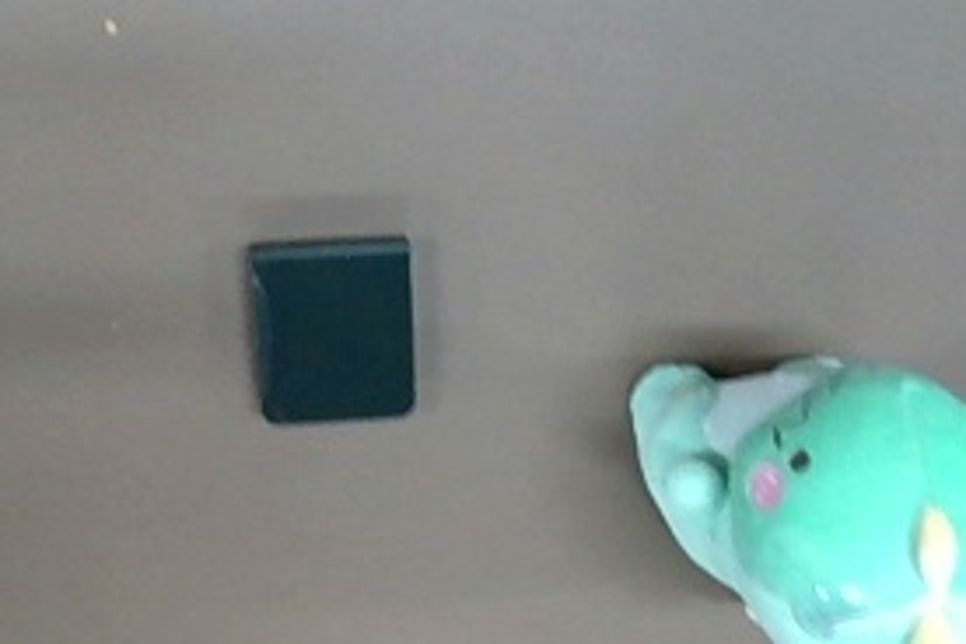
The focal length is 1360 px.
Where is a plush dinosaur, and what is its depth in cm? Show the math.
Pixel: (841, 495)
Edges: (738, 590), (940, 387)
Span in pixels = √((940 - 738)² + (590 - 387)²) = 286 px
Physical span ≈ 10.6 cm
Depth = focal length × physical span / span in pixels = 1360 × 10.6 / 286 = 50.4 cm
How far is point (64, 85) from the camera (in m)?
0.59
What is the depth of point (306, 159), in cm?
60.3
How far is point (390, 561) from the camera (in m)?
0.66
